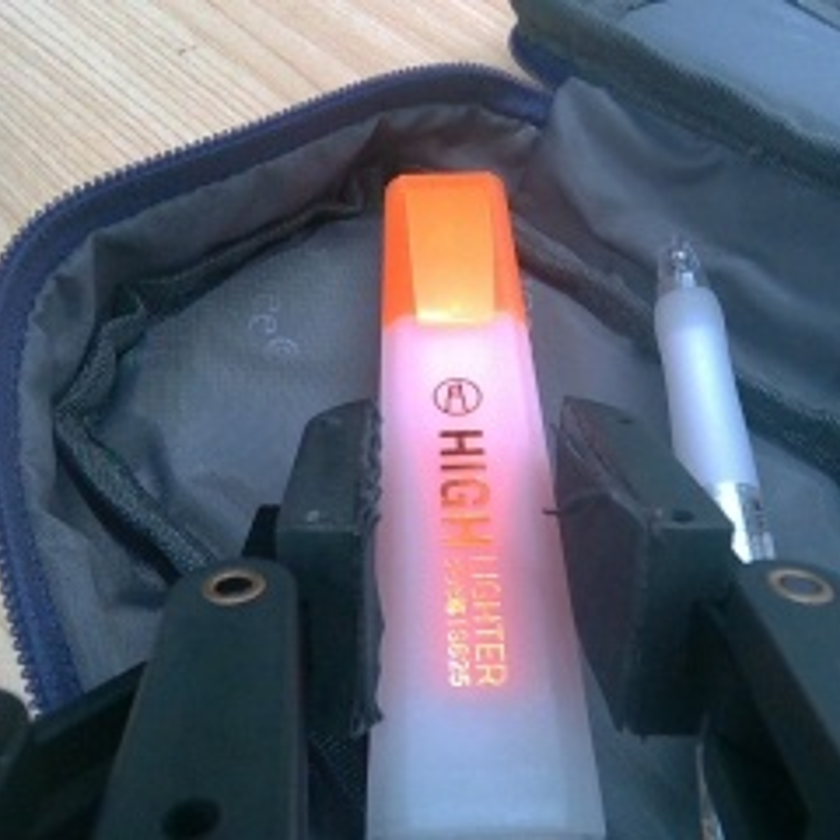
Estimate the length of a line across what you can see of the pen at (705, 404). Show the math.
Real size ≈ 1.1 cm
Endpoints: (669, 413), (737, 397)
Size in the image = √((737 - 669)² + (413 - 397)²) = 70 px
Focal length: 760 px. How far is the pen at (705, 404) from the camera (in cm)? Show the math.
Depth = focal length · real size / size in the image = 760 · 1.1 / 70 = 11.9 cm
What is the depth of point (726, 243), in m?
0.14
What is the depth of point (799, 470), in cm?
13.3
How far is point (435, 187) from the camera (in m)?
0.14
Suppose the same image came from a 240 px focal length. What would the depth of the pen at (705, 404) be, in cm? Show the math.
Depth = focal length · real size / size in the image = 240 · 1.1 / 70 = 3.8 cm
